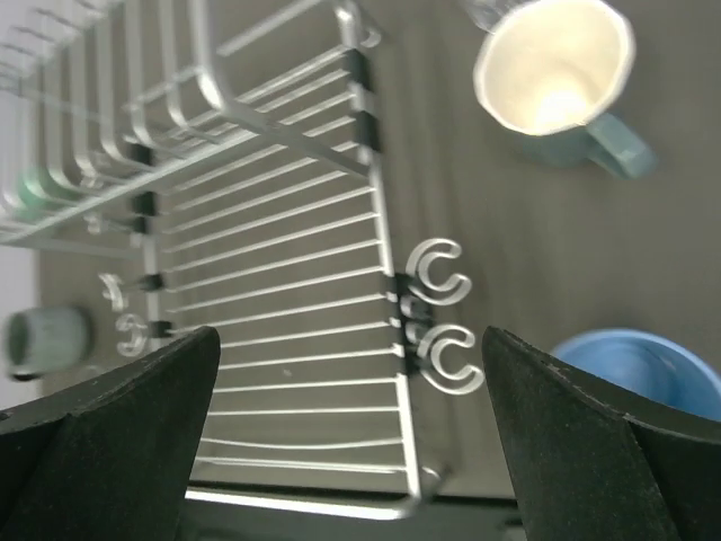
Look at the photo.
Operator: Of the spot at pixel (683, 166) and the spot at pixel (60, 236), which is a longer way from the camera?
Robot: the spot at pixel (60, 236)
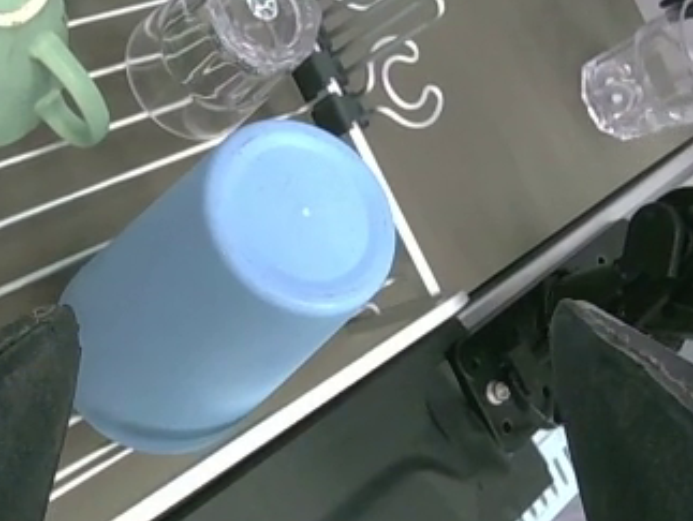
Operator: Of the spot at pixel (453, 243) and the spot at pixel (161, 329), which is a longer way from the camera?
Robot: the spot at pixel (453, 243)
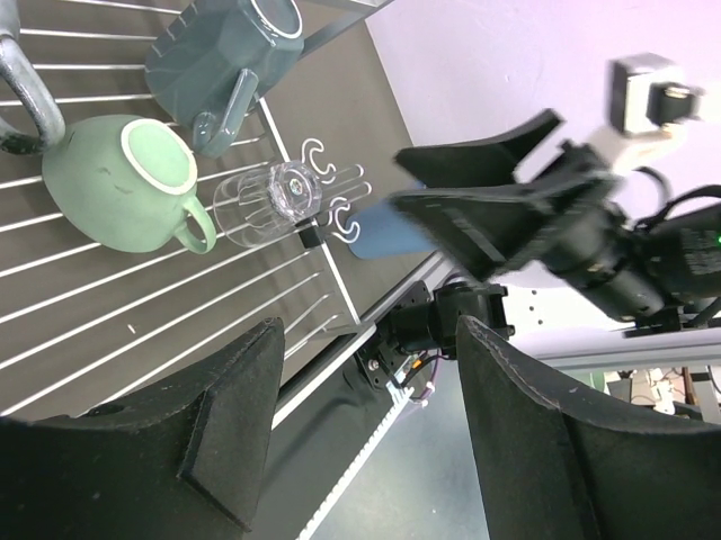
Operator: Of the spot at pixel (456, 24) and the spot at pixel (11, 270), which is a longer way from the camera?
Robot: the spot at pixel (456, 24)
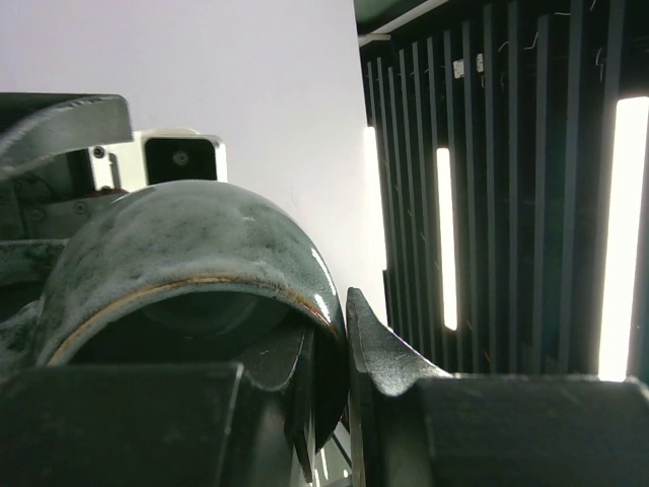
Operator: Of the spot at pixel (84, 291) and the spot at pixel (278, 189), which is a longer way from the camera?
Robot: the spot at pixel (278, 189)
